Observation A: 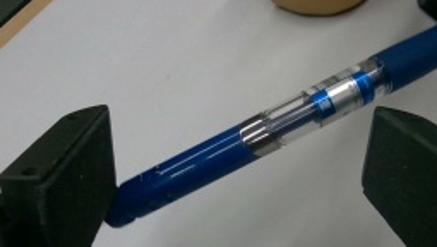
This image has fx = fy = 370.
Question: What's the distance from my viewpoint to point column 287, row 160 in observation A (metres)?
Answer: It's roughly 0.172m from the lens.

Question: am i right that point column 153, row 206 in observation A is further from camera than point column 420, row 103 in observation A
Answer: no

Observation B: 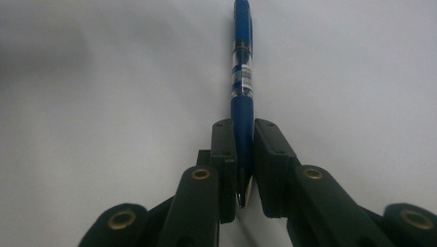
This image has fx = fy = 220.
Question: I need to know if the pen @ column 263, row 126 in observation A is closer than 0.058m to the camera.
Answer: no

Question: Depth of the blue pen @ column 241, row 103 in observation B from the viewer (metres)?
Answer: Its depth is about 0.099m.

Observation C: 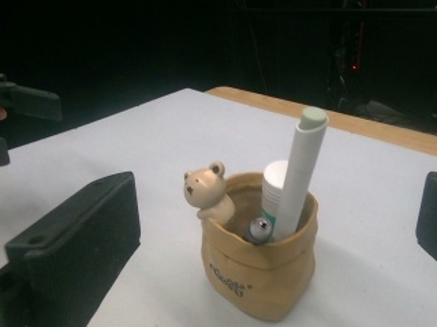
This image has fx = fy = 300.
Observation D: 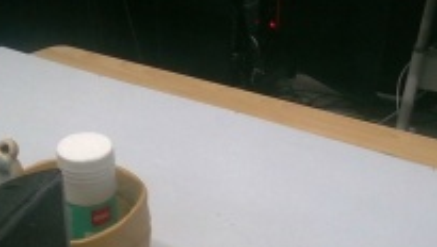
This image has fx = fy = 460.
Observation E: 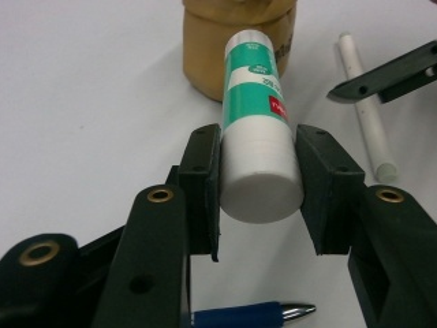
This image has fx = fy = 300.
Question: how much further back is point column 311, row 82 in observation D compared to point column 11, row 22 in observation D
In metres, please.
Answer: About 0.887m.

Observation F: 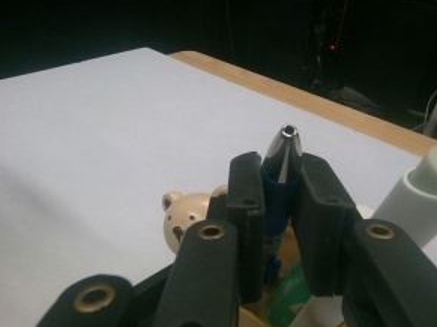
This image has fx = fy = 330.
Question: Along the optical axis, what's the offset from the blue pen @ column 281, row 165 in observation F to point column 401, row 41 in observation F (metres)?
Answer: Roughly 1.450m farther from the camera.

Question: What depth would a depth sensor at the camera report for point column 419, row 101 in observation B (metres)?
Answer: It's 0.127m away.

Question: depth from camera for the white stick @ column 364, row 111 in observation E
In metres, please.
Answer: I'd estimate 0.195m.

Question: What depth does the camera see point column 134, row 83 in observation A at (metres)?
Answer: Looks like 0.249m.

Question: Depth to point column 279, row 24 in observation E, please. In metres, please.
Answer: The depth is 0.174m.

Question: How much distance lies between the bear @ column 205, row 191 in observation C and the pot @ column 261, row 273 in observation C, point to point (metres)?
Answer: I get 0.059m.

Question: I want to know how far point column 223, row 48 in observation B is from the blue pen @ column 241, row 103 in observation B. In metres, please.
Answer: Looks like 0.066m.

